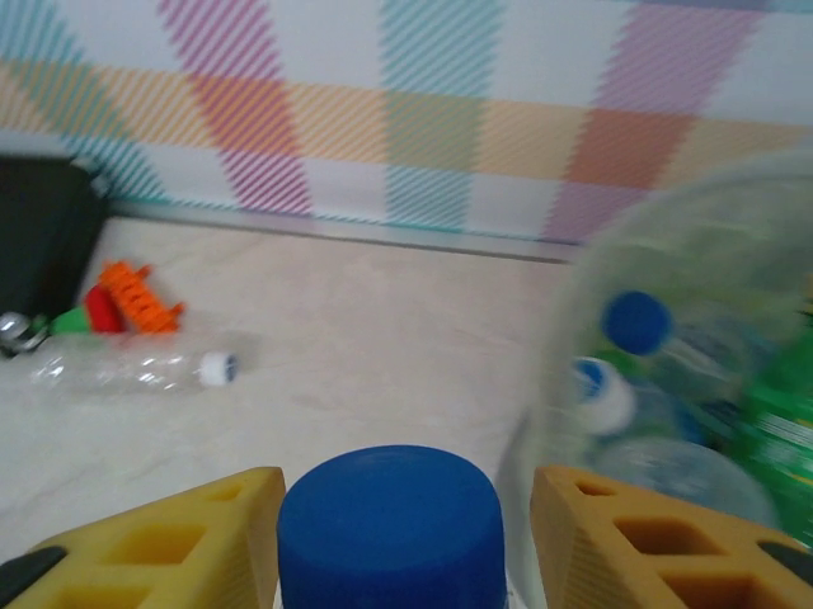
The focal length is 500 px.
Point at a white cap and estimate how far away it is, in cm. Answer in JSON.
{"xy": [605, 406], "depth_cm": 22.4}
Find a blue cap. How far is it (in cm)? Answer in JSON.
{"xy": [394, 527], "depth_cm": 6.4}
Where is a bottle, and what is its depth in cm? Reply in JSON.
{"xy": [71, 362], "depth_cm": 46.9}
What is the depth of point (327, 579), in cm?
6.0
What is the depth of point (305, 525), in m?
0.067
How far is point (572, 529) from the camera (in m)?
0.073
